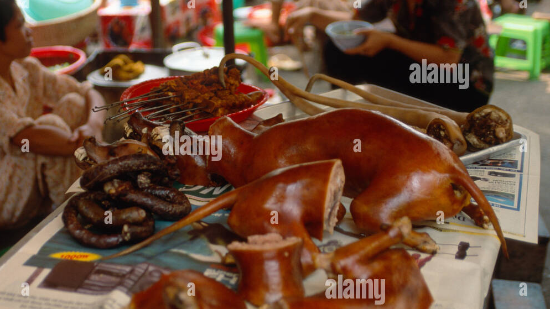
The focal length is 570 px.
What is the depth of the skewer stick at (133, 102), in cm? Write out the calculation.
Edge pixels: (93, 111), (172, 93)
Real span ≈ 26.8 cm
Apparent span = √((172 − 93)² + (111 − 93)²) = 81 px
Distance = focal length × real span / apparent span = 570 × 26.8 / 81 = 188.6 cm
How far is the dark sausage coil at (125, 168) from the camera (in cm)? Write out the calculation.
Edge pixels: (79, 183), (161, 160)
Real span ≈ 21.2 cm
Apparent span = √((161 − 79)² + (183 − 160)²) = 85 px
Distance = focal length × real span / apparent span = 570 × 21.2 / 85 = 142.2 cm
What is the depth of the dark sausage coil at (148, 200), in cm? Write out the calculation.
Edge pixels: (103, 191), (191, 206)
Real span ≈ 22.1 cm
Apparent span = √((191 − 103)² + (206 − 191)²) = 89 px
Distance = focal length × real span / apparent span = 570 × 22.1 / 89 = 141.5 cm
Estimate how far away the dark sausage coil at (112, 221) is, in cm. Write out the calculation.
Edge pixels: (67, 202), (151, 234)
Real span ≈ 21.9 cm
Apparent span = √((151 − 67)² + (234 − 202)²) = 90 px
Distance = focal length × real span / apparent span = 570 × 21.9 / 90 = 138.7 cm
